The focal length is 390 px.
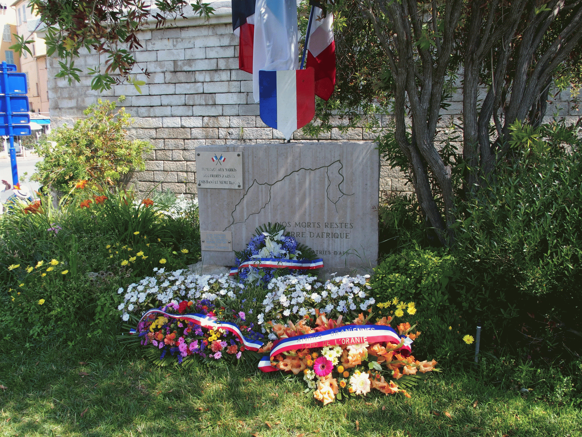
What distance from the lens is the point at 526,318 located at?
2.38 meters

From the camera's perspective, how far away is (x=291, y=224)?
3721mm

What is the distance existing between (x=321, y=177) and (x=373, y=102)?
2716 mm

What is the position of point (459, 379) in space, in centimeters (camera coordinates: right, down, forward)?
(97, 93, 227)

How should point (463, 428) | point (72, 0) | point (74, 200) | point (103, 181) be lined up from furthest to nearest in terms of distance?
point (103, 181), point (74, 200), point (72, 0), point (463, 428)

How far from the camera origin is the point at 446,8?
2.83 m

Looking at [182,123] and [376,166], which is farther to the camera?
[182,123]

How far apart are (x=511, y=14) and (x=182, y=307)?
10.0 ft

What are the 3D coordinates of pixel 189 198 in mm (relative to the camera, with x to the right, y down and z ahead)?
(-1804, -359, 7016)

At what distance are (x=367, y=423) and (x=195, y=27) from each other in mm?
6580

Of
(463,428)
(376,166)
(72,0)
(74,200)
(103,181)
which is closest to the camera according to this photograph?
(463,428)

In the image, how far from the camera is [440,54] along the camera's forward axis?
2.95 meters

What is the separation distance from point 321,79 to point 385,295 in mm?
2383

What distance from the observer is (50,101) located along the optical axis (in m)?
7.80

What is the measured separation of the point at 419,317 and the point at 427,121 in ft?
5.41

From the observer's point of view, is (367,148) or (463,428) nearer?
(463,428)

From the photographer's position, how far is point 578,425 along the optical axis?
1.94 meters

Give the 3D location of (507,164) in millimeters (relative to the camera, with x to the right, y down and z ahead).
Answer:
(1505, -372, 2744)

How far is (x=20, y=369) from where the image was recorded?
262 centimetres

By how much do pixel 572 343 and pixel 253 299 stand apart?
200 centimetres

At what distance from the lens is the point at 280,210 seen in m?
3.73

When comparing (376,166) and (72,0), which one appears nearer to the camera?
(72,0)

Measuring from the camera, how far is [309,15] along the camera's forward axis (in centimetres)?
384
